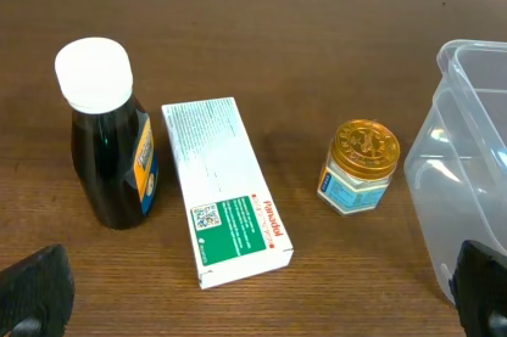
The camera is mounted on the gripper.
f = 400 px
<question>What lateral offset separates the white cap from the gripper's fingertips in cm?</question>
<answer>7.5 cm to the left.</answer>
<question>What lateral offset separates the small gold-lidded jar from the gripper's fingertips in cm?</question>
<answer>5.5 cm to the right.</answer>
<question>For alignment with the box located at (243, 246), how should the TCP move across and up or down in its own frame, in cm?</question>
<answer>1.1 cm to the left, 7.6 cm down.</answer>
